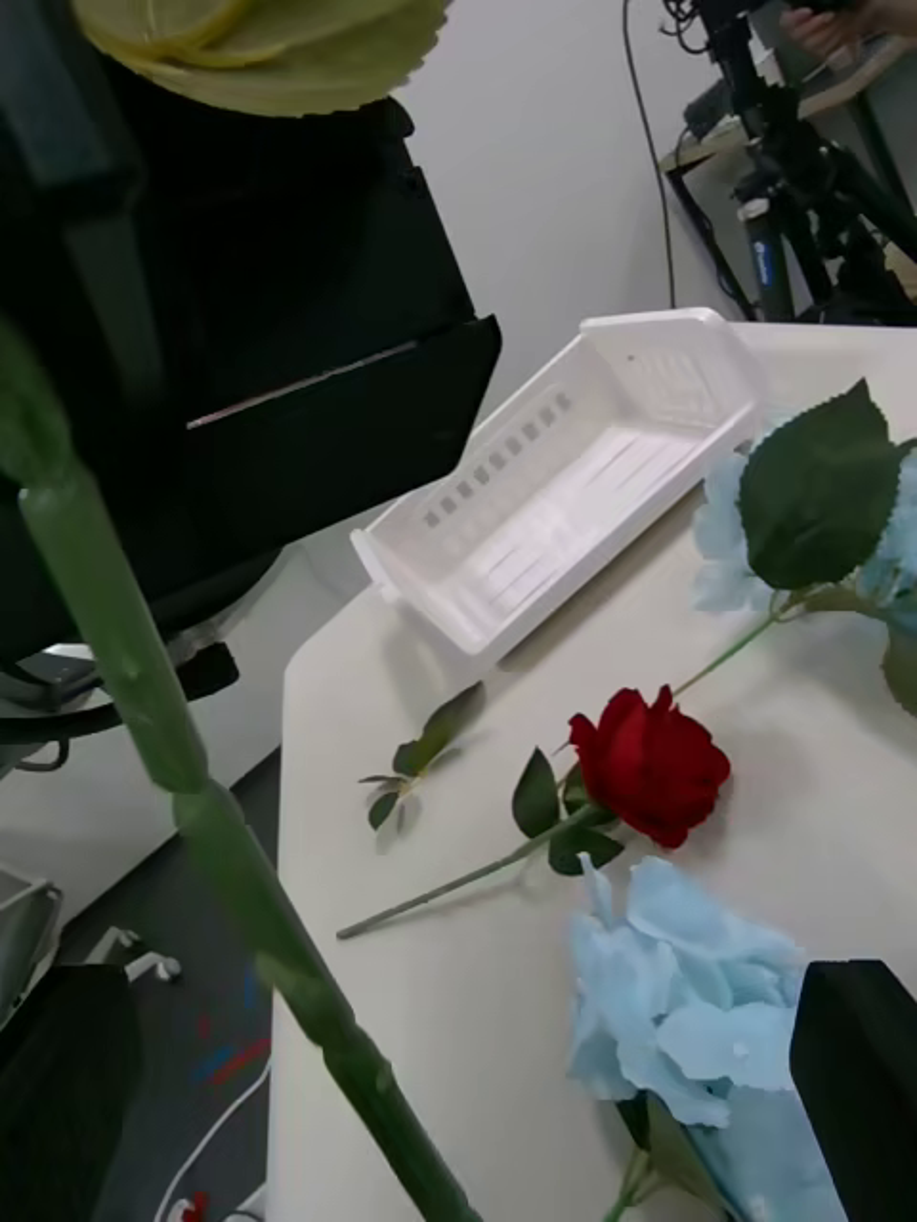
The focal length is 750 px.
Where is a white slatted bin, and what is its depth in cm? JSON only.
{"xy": [574, 476], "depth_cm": 83.7}
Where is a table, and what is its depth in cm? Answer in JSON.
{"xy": [461, 955], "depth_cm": 45.9}
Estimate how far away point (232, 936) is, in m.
2.10
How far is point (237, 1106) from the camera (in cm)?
160.2
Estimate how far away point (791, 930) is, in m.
0.34
